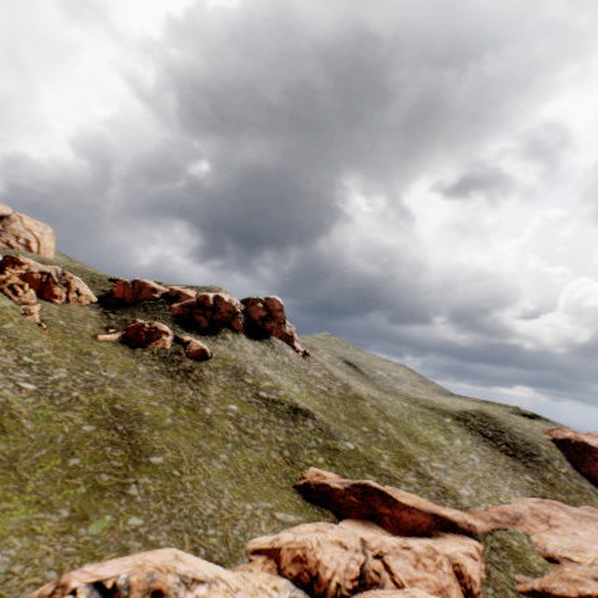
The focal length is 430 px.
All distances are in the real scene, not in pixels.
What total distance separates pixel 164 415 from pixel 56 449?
11222 millimetres

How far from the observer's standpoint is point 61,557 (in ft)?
85.7

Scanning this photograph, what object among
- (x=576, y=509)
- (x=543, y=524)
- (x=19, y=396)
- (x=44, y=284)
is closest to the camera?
(x=19, y=396)

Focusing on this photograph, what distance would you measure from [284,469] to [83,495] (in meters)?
18.7

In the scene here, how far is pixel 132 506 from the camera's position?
3161cm

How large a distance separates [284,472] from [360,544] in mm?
12472

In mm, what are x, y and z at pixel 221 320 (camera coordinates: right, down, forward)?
(-11937, 3627, 68254)

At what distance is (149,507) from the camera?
105 ft

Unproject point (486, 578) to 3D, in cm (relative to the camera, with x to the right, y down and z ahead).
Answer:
(1608, 2404, 3609)

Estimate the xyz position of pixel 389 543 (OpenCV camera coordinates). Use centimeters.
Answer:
(719, 1929, 3346)

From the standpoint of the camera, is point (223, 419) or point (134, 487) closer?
point (134, 487)

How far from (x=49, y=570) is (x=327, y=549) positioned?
1743 cm

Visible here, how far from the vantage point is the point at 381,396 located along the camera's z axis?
2840 inches

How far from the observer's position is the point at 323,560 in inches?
1151

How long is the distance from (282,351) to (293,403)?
56.7ft

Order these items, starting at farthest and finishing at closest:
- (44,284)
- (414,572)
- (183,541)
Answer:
(44,284) > (414,572) > (183,541)

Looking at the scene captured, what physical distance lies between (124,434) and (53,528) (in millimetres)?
11915

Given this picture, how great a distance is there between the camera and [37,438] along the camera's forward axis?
35564 mm

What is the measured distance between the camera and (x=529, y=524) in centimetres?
4571

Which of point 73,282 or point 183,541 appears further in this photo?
point 73,282

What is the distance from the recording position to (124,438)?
3908 cm

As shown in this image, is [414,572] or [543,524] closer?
[414,572]

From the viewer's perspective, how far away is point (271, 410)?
5339 cm
